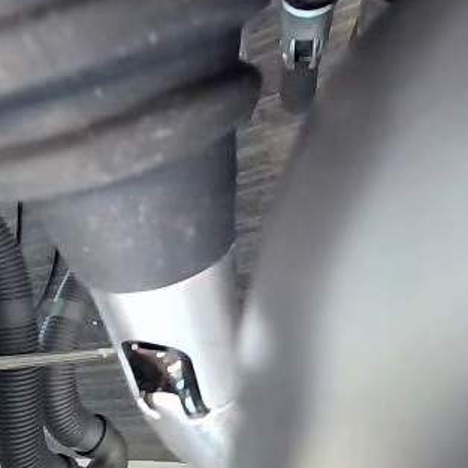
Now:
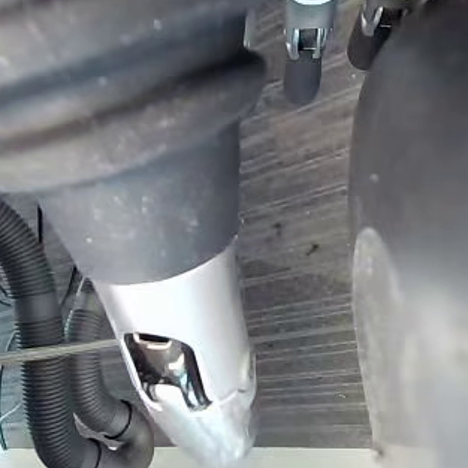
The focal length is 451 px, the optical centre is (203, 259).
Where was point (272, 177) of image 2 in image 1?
[264, 190]
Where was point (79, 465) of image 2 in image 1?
out of view
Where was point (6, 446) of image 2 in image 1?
out of view
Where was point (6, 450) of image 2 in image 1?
out of view
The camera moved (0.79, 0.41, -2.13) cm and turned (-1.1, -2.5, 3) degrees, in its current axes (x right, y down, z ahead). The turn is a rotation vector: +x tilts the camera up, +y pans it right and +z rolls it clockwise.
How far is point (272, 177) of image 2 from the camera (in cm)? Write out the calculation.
Match in image 1: (264, 190)
Lens distortion: small
Without the rotation = (264, 190) rotated by (1.1, 2.5, -3) degrees = (280, 177)
Parallax in x = 280 - 272 = 8 px, too small to triangulate
Depth by eye ≈ 67.5 cm
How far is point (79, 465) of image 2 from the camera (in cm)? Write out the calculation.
Match in image 1: out of view, so can't triangulate
Depth by eye ≈ 57.4 cm
